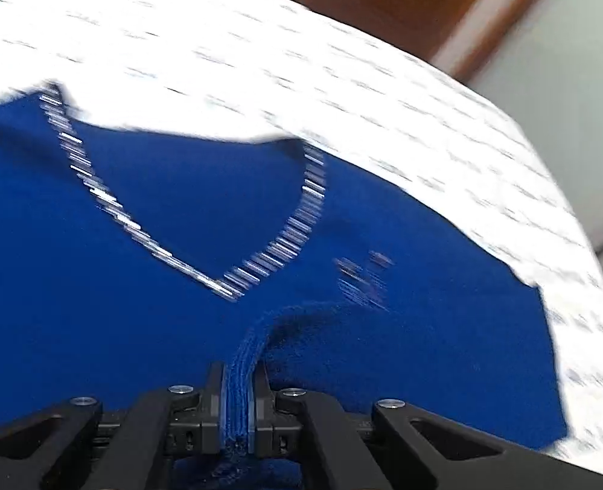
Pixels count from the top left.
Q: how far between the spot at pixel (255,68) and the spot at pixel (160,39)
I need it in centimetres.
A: Approx. 10.3cm.
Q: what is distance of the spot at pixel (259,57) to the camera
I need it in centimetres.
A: Approx. 46.6cm.
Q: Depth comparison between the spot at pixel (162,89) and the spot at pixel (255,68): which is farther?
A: The spot at pixel (255,68).
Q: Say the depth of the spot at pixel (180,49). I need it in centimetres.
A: Approx. 40.6cm.
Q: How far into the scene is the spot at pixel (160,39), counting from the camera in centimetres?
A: Approx. 40.2cm.
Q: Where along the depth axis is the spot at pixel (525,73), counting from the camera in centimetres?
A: Approx. 115.6cm.
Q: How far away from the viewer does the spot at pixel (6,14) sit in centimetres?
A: Approx. 31.3cm.
